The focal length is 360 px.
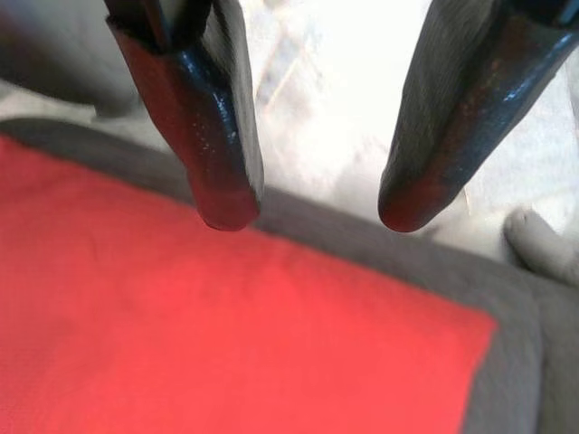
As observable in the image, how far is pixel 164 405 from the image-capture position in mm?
146

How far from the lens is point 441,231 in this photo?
0.745m

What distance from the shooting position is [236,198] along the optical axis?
80mm

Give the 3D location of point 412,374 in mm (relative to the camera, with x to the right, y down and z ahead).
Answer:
(66, 85, 194)

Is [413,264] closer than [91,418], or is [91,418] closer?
[91,418]

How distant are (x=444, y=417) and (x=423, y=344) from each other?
3.9 centimetres

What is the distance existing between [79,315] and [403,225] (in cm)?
12.8

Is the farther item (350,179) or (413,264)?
(350,179)

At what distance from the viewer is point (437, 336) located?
8.40 inches

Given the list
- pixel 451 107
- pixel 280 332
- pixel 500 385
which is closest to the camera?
pixel 451 107

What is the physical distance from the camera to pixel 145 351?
0.146m

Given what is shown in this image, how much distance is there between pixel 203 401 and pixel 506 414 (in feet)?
0.994

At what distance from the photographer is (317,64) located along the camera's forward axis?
0.641m

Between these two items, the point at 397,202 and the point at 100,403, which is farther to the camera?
the point at 100,403

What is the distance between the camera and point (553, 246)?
0.712 m

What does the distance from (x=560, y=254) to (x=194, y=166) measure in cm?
84.4

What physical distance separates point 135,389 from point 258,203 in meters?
0.103

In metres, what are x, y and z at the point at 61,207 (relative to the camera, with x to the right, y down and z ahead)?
(-0.101, -0.005, 0.155)

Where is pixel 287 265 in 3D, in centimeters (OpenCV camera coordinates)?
(-0.3, 2.5, 19.2)

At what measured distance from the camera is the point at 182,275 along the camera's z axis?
0.161 m

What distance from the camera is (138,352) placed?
14.5 cm

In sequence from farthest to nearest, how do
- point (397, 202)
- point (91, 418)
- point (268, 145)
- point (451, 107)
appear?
point (268, 145) > point (91, 418) > point (397, 202) > point (451, 107)

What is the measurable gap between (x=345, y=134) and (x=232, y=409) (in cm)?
58.5
